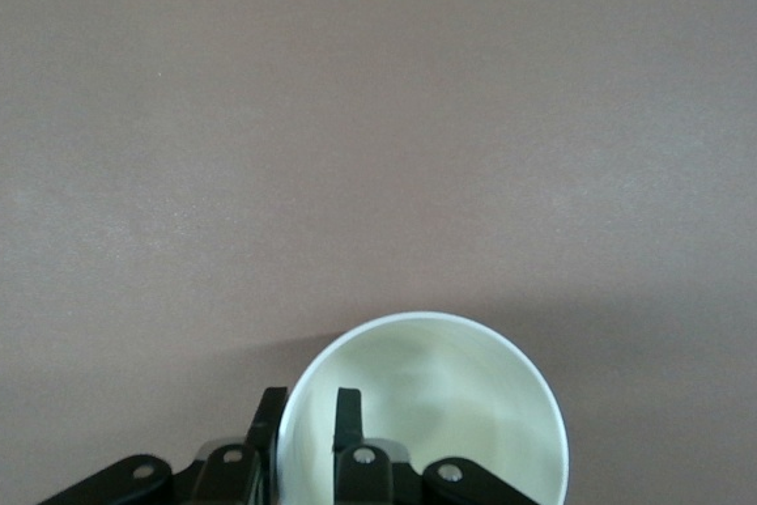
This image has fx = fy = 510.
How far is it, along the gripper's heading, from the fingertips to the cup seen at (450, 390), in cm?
2.7
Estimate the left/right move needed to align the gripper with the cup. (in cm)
5.1 right
